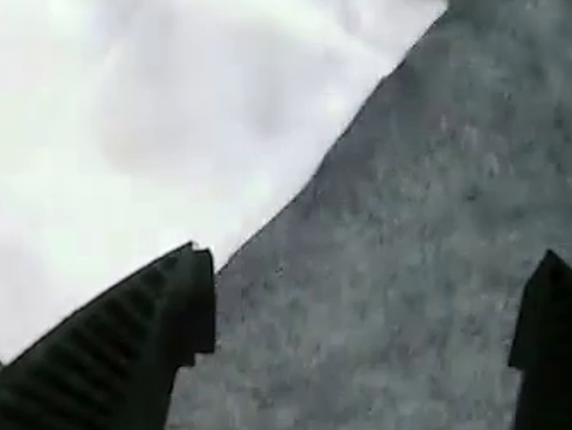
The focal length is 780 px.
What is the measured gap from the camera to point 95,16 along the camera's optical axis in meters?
0.187

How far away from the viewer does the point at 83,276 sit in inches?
8.81

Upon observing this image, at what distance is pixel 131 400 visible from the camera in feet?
0.325

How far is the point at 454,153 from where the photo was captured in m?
0.196

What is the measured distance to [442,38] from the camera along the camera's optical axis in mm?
184

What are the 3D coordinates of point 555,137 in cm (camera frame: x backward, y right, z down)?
(-19.2, 6.6, -1.9)

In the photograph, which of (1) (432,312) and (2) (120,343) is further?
(1) (432,312)

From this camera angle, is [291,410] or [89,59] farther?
[291,410]

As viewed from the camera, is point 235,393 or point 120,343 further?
point 235,393

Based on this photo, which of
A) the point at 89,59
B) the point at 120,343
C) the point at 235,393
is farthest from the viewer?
the point at 235,393

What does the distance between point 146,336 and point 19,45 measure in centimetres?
11.1

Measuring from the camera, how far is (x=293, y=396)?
0.784 feet

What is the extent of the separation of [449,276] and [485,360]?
30 mm

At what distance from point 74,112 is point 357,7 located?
77 mm

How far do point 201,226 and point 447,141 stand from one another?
2.74 inches

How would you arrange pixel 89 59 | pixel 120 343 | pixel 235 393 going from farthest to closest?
pixel 235 393, pixel 89 59, pixel 120 343

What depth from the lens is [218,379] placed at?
0.239 m

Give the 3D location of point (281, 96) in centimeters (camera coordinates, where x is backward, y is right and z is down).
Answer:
(-19.4, -0.1, -3.0)

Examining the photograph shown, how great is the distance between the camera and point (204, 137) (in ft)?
0.657

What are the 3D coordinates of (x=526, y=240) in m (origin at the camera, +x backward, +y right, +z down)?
(-0.206, 0.063, 0.007)

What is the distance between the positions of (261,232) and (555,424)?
12.8 centimetres

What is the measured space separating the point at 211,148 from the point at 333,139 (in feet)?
0.104

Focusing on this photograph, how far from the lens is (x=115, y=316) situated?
0.113m
